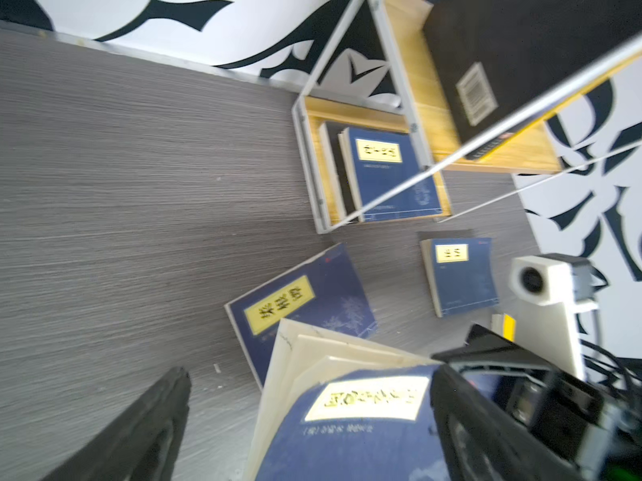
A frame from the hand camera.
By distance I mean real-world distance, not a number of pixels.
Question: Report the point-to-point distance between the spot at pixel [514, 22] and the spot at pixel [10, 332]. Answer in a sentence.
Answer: The actual distance between the spot at pixel [514, 22] and the spot at pixel [10, 332] is close to 45.8 cm.

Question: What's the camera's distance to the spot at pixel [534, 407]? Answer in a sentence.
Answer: The distance between the lens and the spot at pixel [534, 407] is 20.9 cm.

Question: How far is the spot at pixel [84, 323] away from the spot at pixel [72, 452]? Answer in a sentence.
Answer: The actual distance between the spot at pixel [84, 323] and the spot at pixel [72, 452] is close to 9.6 cm.

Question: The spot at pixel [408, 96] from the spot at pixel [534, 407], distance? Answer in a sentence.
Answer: The distance of the spot at pixel [408, 96] from the spot at pixel [534, 407] is about 24.8 cm.

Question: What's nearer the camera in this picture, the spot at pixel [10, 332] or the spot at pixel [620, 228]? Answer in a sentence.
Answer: Weighing the spot at pixel [10, 332] against the spot at pixel [620, 228] for camera distance, the nearer is the spot at pixel [10, 332].

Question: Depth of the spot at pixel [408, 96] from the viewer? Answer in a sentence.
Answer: Along the camera's viewing axis, the spot at pixel [408, 96] is 23.9 cm out.

